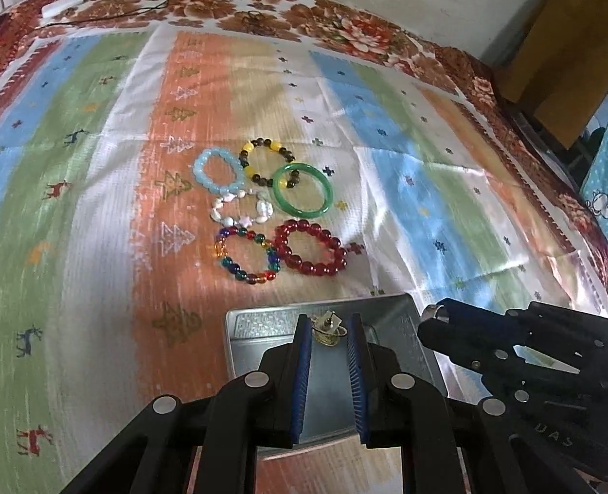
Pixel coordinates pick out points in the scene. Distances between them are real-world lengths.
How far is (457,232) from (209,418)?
42.9cm

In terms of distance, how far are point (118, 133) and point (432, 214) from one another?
17.47 inches

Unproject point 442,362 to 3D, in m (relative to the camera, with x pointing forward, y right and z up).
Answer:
(0.261, 0.138, -0.117)

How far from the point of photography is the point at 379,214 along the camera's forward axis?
365 millimetres

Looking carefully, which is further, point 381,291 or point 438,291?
point 438,291

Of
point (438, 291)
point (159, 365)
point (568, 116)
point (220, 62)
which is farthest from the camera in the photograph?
point (568, 116)

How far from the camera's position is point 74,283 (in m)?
0.20

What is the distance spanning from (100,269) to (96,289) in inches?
0.75

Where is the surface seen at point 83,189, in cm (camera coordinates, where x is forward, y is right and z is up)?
(24.6, -23.2, 6.0)

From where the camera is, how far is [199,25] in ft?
1.78

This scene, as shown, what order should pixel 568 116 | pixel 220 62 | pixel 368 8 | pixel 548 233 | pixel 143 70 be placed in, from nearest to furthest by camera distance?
pixel 143 70 → pixel 220 62 → pixel 548 233 → pixel 568 116 → pixel 368 8

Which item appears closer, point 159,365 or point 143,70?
point 159,365

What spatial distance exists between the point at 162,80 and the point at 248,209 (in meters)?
0.29

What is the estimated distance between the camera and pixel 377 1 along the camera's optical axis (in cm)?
79.0

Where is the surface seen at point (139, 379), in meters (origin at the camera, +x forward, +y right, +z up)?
(0.181, -0.124, -0.096)

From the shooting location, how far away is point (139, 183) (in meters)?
0.28

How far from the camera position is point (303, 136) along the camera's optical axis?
1.319 ft

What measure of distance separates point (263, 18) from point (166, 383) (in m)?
0.86

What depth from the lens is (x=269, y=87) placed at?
1.497ft

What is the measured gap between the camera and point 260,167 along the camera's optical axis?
34.7 centimetres

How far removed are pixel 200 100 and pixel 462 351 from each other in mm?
437

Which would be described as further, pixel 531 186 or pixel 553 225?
pixel 531 186

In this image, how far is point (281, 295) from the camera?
0.26 m
